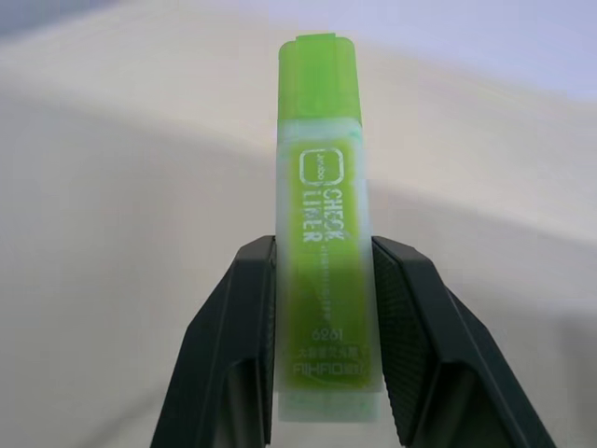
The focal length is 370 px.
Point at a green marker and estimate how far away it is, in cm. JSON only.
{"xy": [328, 364], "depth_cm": 7.8}
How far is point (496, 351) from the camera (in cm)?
6.2
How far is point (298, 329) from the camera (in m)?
0.080
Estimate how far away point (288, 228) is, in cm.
8.7
